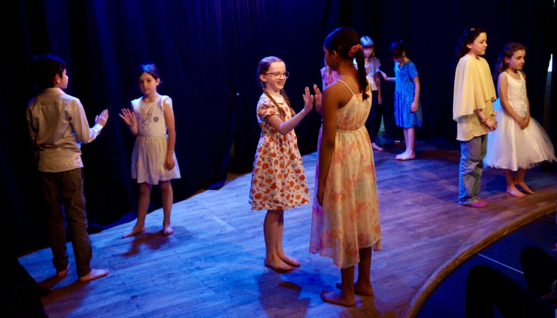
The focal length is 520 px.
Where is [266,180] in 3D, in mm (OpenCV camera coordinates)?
(-76, 132, 3268)

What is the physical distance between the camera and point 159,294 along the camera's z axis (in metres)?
3.16

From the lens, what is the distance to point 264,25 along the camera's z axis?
20.0ft

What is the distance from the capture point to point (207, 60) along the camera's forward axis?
5.43 metres

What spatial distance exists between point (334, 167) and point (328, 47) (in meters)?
0.61

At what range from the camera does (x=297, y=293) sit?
3.07 metres

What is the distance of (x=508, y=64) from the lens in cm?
445

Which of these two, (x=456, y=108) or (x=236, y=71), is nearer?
(x=456, y=108)

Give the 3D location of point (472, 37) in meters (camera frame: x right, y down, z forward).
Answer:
(1.55, -0.97, 4.18)

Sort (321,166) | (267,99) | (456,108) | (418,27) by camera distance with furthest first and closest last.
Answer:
(418,27)
(456,108)
(267,99)
(321,166)

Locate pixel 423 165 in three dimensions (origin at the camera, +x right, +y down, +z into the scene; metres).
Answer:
(1.64, 0.07, 5.92)

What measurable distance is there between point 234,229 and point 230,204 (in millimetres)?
692

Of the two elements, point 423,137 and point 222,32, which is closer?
point 222,32

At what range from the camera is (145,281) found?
3.35 metres

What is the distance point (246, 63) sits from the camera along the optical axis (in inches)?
234

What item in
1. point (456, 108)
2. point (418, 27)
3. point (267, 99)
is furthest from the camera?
point (418, 27)

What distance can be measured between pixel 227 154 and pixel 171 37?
1.41 metres

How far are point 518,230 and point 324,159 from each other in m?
2.06

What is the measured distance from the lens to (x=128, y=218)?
4613 millimetres

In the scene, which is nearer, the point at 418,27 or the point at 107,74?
the point at 107,74

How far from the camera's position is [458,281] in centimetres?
318

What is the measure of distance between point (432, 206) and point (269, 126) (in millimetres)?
1954

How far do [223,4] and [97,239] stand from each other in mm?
2818
